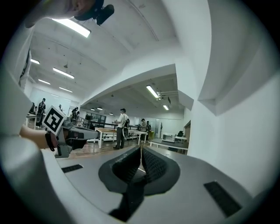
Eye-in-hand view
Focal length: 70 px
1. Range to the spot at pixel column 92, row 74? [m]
About 3.09 m
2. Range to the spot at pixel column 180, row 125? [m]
About 5.27 m
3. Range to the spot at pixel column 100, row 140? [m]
About 2.34 m
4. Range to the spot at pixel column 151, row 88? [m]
About 3.00 m
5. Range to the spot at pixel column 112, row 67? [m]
About 2.38 m
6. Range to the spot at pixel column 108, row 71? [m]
About 2.44 m
